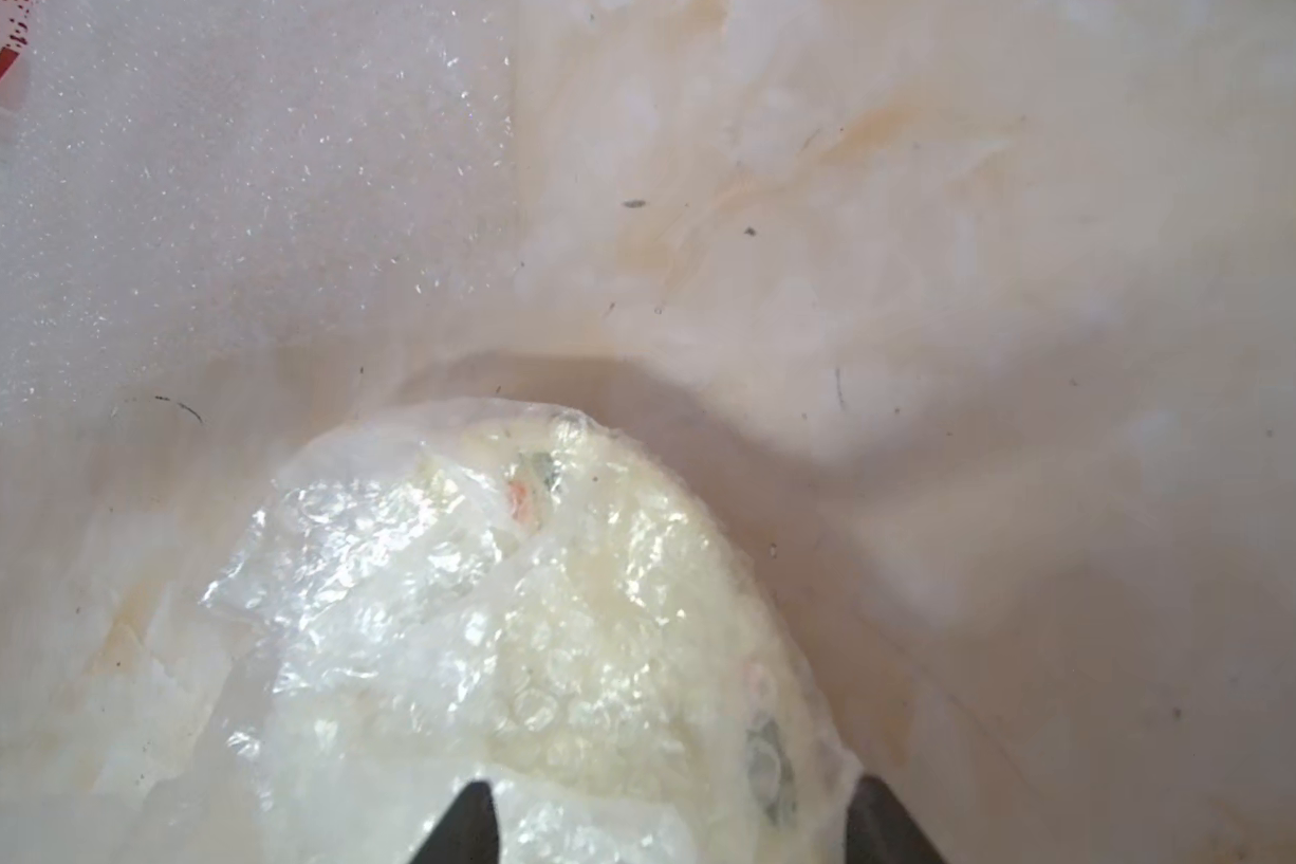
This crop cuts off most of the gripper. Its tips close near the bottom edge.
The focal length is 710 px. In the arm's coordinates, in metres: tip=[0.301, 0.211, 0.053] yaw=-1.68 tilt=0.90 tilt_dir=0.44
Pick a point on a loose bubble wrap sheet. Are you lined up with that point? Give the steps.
Loose bubble wrap sheet: at (248, 188)
Spot straight below the gripper: (772, 786)
Gap right in the picture ≈ -0.221 m
Gap up in the picture ≈ 0.187 m
Picture right, in the arm's axes = (cos(yaw), sin(yaw)) = (cos(-1.68), sin(-1.68)) = (-0.109, -0.994)
Picture up, in the arm's axes = (-sin(yaw), cos(yaw)) = (0.994, -0.109)
Move = gap right × picture right + gap up × picture up = -0.221 × (-0.109, -0.994) + 0.187 × (0.994, -0.109) = (0.210, 0.199) m
Goal = tip + move = (0.301, 0.211) + (0.210, 0.199) = (0.511, 0.410) m
Distance to move = √(0.210² + 0.199²) = 0.289 m
Lined up (within 0.02 m)? 0.289 ≥ 0.02, so no
